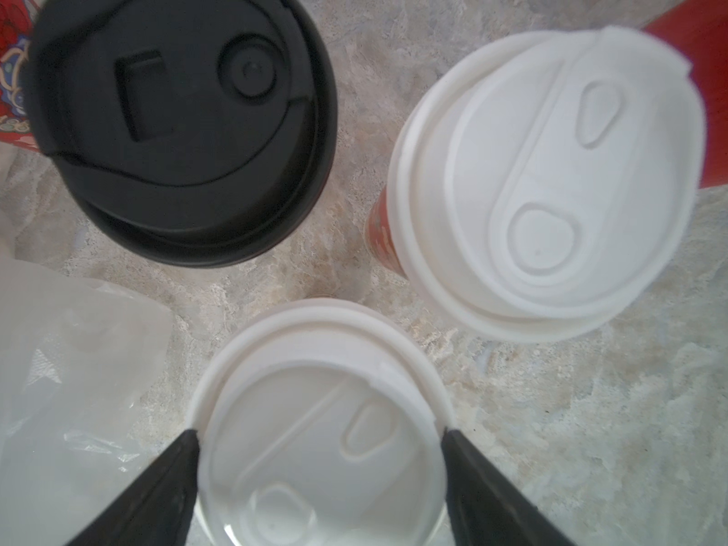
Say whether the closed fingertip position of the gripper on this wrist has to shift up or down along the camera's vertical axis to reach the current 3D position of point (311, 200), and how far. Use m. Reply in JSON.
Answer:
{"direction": "up", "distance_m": 0.074}

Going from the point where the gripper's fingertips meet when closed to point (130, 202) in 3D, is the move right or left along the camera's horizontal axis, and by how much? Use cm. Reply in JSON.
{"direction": "left", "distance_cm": 5.4}

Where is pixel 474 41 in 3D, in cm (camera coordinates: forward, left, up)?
(28.1, -9.4, 18.8)

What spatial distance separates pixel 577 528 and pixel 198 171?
0.415 metres

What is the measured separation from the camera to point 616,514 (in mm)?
315

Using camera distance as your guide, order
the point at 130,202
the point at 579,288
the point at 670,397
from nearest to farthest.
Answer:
the point at 130,202, the point at 579,288, the point at 670,397

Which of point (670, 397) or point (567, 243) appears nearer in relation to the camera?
point (567, 243)

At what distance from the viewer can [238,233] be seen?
0.308 ft

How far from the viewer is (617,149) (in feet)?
0.317

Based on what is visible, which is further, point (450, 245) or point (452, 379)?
point (452, 379)

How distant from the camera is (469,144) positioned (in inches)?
3.80

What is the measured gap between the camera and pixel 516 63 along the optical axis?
9.3 centimetres

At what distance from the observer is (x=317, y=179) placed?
3.97 inches

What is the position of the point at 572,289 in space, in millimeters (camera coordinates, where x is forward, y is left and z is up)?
(98, -60, -5)

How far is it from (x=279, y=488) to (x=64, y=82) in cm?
12.3

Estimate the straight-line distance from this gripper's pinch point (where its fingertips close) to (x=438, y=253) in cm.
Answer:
6.6

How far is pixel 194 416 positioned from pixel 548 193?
0.406 feet

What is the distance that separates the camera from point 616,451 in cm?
31.1

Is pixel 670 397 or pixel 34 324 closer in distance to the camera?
pixel 34 324

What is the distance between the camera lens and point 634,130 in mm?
96

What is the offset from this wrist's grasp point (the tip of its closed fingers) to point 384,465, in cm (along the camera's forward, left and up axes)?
(-0.6, -1.7, -0.1)

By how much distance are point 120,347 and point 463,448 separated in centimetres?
28.7

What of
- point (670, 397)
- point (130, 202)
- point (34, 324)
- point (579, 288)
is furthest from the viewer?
point (670, 397)

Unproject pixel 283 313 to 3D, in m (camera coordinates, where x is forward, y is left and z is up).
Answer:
(0.097, 0.027, -0.012)

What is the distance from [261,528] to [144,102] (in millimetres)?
119

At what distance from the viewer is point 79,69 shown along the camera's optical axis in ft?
0.250

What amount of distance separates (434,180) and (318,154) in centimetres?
3.8
